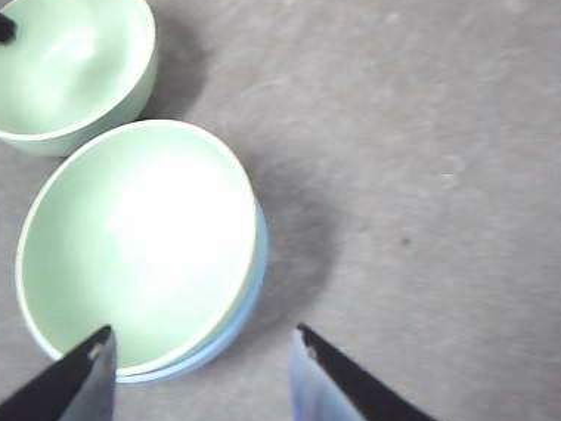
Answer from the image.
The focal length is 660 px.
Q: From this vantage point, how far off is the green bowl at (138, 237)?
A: About 40.2 centimeters
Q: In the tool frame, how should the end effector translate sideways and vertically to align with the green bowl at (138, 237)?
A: 4.0 centimeters left and 8.6 centimeters down
